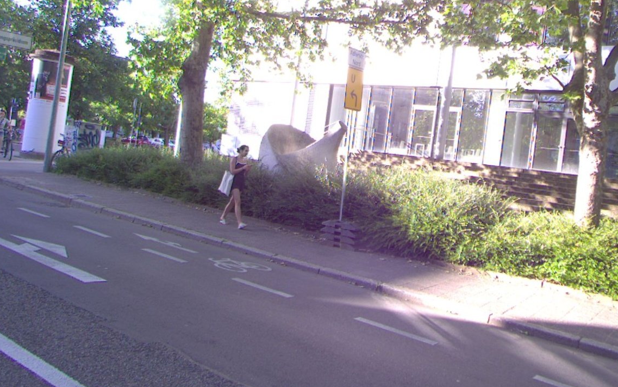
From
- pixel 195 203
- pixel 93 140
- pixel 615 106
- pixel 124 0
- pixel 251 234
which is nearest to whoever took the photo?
pixel 615 106

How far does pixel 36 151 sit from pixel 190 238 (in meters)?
15.5

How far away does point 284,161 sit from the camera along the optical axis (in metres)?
12.3

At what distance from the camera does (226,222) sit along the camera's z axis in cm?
1132

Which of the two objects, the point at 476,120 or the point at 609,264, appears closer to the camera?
the point at 609,264

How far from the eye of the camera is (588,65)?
25.4 feet

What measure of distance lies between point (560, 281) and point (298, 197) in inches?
210

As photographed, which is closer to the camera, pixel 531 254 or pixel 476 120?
pixel 531 254

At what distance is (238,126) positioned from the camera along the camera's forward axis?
104ft

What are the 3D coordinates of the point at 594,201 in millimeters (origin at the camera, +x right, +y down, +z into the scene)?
(4463, 125, 7859)

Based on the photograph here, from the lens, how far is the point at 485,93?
26.8 meters

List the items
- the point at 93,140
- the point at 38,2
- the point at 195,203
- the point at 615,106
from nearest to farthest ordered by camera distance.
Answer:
1. the point at 615,106
2. the point at 195,203
3. the point at 93,140
4. the point at 38,2

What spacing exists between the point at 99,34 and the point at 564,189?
4180 cm

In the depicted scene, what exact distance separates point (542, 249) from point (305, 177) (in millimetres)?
5122

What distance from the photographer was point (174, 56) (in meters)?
15.4

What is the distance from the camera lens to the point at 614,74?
25.2ft

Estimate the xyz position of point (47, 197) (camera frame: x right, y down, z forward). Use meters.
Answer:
(-5.89, 0.07, 13.33)

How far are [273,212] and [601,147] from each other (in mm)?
6534

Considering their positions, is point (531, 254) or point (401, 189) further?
point (401, 189)

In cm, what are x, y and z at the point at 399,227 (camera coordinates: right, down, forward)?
(161, 58, 941)

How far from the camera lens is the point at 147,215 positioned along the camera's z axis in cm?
1154

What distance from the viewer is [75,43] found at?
4327 centimetres

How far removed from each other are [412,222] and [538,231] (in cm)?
213
